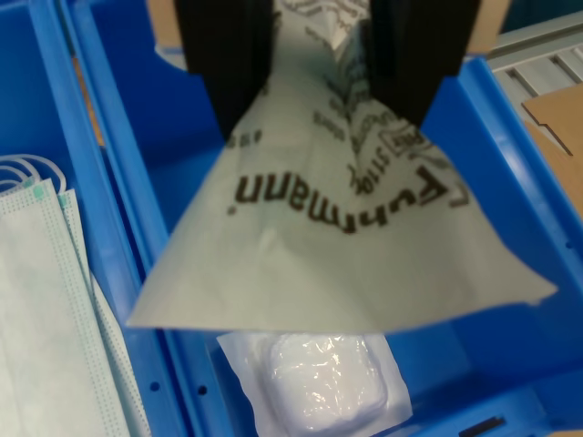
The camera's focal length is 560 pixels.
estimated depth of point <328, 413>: 259 mm
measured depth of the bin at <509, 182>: 222 mm
